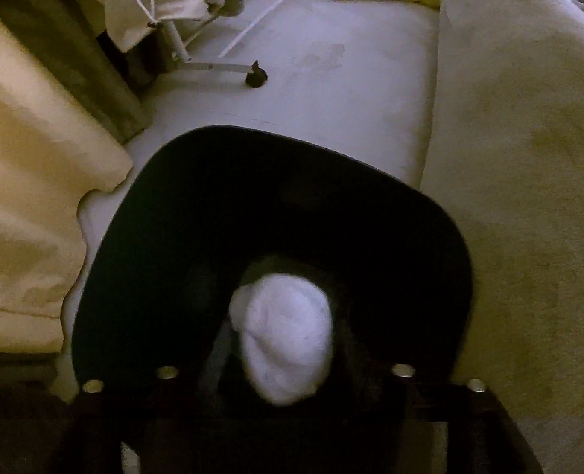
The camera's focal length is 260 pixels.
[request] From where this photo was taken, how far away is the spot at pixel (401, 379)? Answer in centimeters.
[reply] 7 centimeters
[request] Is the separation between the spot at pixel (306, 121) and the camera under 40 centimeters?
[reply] Nope
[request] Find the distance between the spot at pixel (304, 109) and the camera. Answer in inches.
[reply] 20 inches
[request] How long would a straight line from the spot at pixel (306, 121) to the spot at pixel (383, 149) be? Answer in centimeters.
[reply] 16 centimeters
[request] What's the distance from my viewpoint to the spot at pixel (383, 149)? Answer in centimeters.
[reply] 46 centimeters
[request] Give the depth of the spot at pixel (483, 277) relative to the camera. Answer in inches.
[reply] 5 inches
